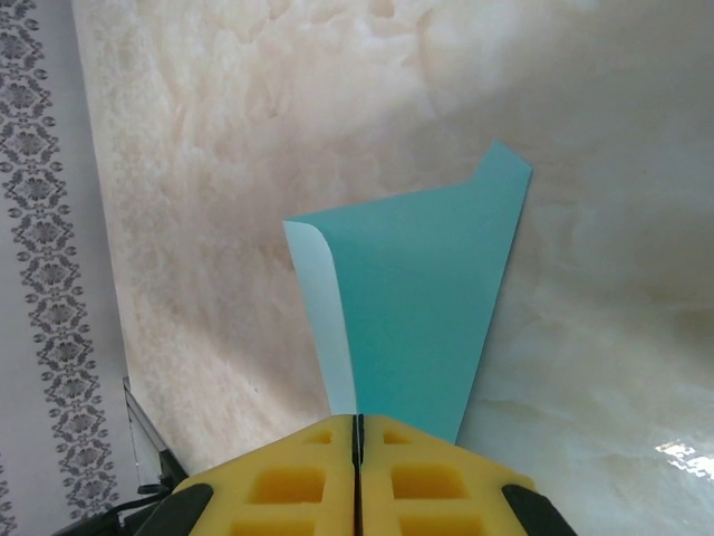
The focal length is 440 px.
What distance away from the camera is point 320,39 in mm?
185

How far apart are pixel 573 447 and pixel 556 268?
5.3cm

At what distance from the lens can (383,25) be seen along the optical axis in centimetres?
15.7

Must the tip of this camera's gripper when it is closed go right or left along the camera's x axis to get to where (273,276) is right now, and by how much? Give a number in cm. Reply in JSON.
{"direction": "left", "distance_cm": 4.8}

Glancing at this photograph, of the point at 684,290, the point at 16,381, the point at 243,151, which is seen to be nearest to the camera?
the point at 684,290

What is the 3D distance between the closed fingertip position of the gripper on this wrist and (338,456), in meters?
0.022

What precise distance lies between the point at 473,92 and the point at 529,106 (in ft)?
0.065

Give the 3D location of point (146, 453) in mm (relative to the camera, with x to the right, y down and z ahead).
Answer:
(-309, 266, 639)

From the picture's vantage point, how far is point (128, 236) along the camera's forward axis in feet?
1.671

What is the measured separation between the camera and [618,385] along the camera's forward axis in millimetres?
115

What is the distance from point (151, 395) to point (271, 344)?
14.95 inches

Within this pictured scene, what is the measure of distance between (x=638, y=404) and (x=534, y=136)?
7.6cm

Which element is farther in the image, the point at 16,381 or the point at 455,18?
the point at 16,381

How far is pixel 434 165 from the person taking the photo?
14.9 centimetres

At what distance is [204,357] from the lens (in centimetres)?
36.9

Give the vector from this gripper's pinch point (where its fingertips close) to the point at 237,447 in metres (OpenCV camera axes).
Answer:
(-0.095, 0.102, 0.251)

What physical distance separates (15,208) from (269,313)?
0.523m

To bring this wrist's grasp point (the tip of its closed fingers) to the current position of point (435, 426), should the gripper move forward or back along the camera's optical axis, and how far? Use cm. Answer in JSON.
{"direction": "forward", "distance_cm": 5.1}

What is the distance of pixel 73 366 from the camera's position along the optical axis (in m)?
0.650

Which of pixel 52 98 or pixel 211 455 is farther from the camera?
pixel 52 98

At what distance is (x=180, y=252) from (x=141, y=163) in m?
0.115

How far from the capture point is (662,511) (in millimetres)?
111

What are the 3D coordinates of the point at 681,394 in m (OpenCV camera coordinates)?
(0.077, 0.029, 0.104)

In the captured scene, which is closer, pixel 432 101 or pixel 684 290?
pixel 684 290

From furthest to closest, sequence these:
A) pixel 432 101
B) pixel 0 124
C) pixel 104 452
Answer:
pixel 104 452 → pixel 0 124 → pixel 432 101

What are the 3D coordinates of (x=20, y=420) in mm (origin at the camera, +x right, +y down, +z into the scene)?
(-479, 210, 618)

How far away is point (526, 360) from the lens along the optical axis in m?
0.135
